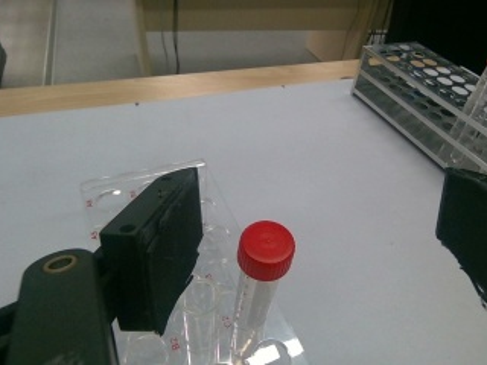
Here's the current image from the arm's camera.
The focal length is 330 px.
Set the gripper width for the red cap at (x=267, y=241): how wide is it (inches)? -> 0.8
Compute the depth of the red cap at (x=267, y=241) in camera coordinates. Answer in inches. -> 4.8
